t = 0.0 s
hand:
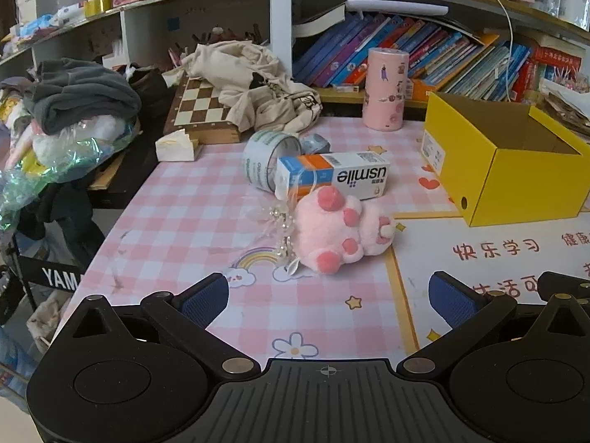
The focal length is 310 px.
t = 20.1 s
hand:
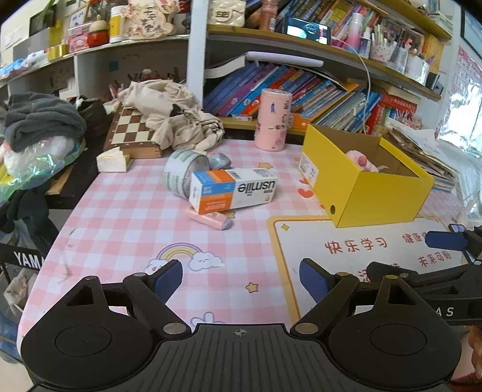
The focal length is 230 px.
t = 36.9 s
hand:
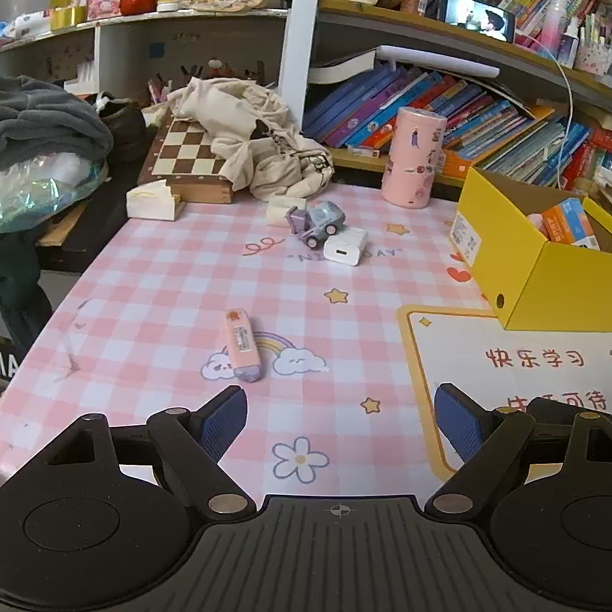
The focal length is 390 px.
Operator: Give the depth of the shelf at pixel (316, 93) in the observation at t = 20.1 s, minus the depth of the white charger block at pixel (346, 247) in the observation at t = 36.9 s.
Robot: 7.7 inches
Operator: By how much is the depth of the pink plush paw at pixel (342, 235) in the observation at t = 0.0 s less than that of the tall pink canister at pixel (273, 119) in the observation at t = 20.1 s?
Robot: 10.1 inches
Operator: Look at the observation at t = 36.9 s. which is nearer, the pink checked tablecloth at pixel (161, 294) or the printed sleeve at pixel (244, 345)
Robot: the printed sleeve
